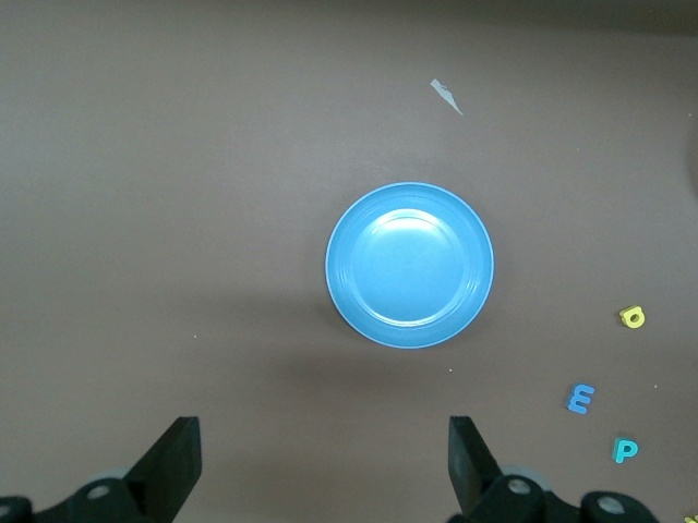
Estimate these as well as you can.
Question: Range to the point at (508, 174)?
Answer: 51 centimetres

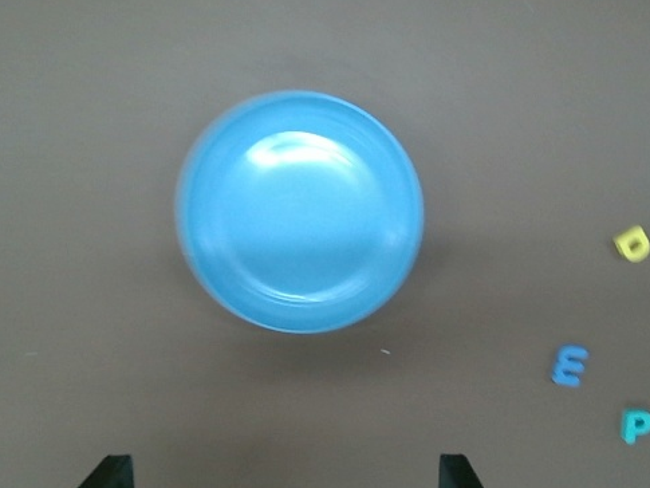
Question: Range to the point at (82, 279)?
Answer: 46 centimetres

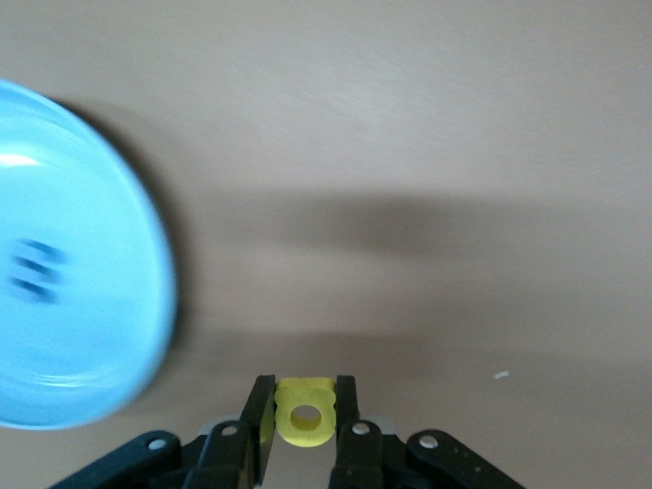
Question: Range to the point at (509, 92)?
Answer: 19 centimetres

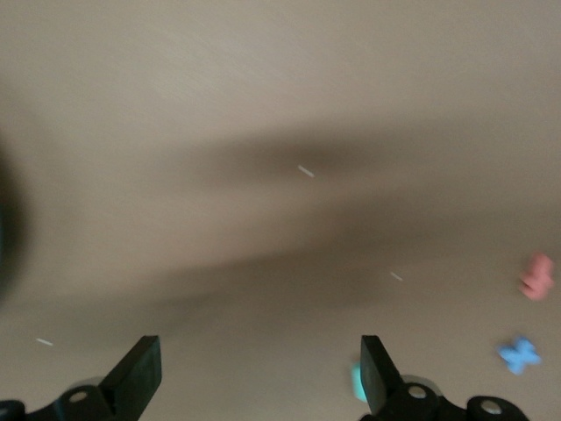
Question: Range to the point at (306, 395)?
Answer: 28 centimetres

